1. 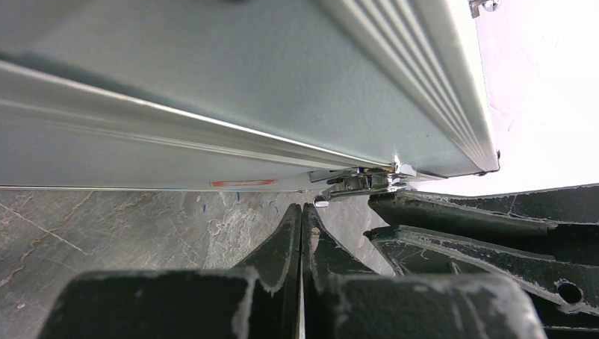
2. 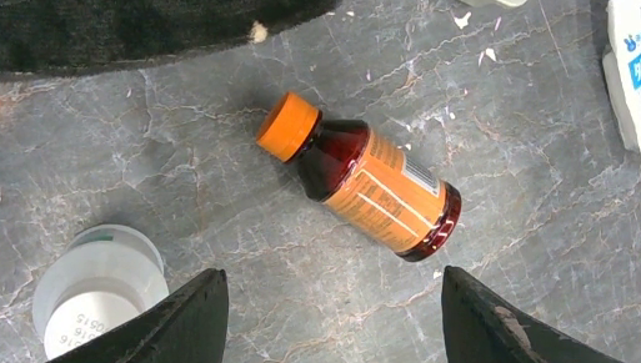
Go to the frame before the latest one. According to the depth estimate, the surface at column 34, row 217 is 131 mm from the camera.
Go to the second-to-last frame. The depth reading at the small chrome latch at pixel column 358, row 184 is 142 mm.
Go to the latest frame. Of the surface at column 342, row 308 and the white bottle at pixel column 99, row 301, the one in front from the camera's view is the white bottle at pixel column 99, row 301.
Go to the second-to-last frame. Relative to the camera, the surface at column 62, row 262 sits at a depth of 137 mm.
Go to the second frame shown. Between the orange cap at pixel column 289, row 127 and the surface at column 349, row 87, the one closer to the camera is the orange cap at pixel column 289, row 127.
